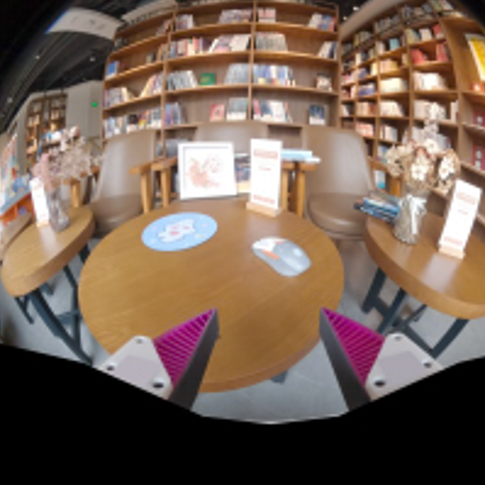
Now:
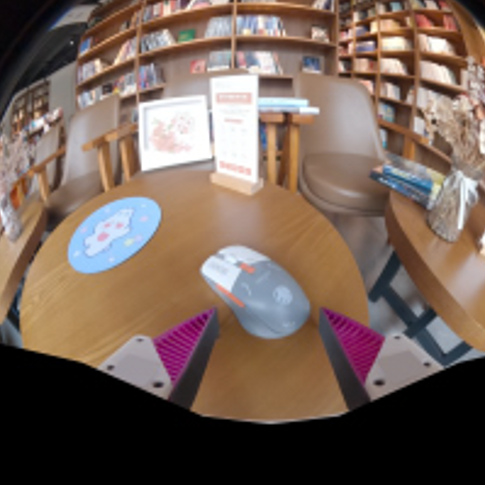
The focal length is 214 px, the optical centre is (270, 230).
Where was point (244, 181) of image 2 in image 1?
[270, 208]
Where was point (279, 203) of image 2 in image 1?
[291, 221]
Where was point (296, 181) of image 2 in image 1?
[301, 214]
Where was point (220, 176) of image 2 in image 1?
[253, 204]
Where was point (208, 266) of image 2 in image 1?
[256, 244]
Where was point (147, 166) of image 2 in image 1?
[184, 196]
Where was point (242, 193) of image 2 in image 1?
[268, 215]
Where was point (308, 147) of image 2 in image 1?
[312, 189]
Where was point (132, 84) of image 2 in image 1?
[158, 119]
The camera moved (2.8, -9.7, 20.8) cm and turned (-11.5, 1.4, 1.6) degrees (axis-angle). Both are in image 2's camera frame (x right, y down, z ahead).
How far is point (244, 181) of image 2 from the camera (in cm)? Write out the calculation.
In image 1: (270, 208)
Lens distortion: small
With the camera's turn undone = (270, 208) rotated by (11.5, -1.4, -1.6) degrees = (263, 163)
Parallax in x = 263 - 244 = 19 px
Pixels from centre = 263 - 270 = -7 px
Depth = (focal length * move right - pixels from centre * move ahead) / parallax = (214 * 2.8 - (-7) * 20.8) / 19 = (599.2 - (-145.6)) / 19 = 744.8 / 19 = 39.2 cm
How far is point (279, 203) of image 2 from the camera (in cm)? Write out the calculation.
In image 1: (291, 221)
Lens distortion: small
With the camera's turn undone = (291, 221) rotated by (11.5, -1.4, -1.6) degrees = (285, 177)
Parallax in y = 177 - 203 = -26 px
Pixels from centre = 177 - 230 = -53 px
Depth = (focal length * move down - pixels from centre * move ahead) / parallax = (214 * (-9.7) - (-53) * 20.8) / (-26) = (-2075.8 - (-1102.4)) / (-26) = -973.4 / (-26) = 37.4 cm
